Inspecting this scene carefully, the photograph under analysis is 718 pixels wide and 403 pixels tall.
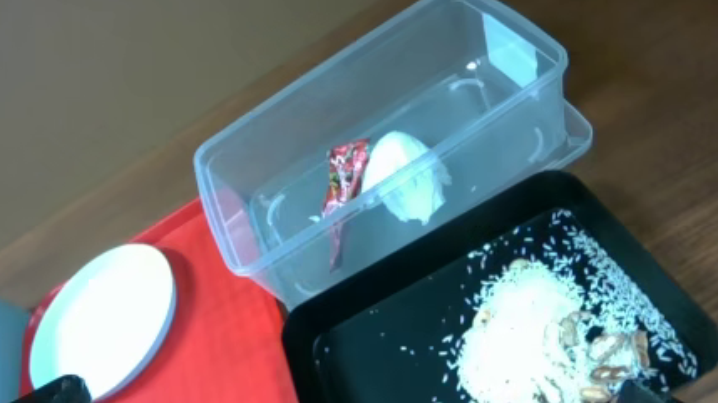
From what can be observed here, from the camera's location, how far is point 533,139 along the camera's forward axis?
472 mm

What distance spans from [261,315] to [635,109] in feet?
1.277

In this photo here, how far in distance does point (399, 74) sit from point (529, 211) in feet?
0.672

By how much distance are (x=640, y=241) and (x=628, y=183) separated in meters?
0.056

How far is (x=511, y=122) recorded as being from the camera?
0.446 meters

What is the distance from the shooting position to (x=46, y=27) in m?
0.623

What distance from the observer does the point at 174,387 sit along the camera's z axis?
50.1 centimetres

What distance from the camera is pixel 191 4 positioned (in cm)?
66.9

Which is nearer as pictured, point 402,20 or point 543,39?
point 543,39

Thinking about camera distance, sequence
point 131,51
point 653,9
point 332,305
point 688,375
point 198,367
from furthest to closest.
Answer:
point 131,51, point 653,9, point 198,367, point 332,305, point 688,375

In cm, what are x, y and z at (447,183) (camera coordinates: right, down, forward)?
(7.8, -1.6, 47.8)

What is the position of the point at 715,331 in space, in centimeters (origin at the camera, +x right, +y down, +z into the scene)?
(21.8, 8.0, 33.2)

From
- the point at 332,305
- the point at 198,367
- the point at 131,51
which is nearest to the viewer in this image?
the point at 332,305

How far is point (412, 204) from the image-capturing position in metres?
0.494

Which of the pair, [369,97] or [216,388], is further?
[369,97]

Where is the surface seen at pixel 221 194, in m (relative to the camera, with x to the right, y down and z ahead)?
(-0.130, -0.006, 0.513)

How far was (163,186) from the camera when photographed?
700mm

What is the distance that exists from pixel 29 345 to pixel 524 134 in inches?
22.81

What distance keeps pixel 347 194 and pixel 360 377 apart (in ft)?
0.565

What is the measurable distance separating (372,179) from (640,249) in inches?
9.12

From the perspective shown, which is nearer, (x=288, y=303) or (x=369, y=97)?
(x=288, y=303)

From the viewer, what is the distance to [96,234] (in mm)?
695

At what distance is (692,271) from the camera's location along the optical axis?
38.8 cm
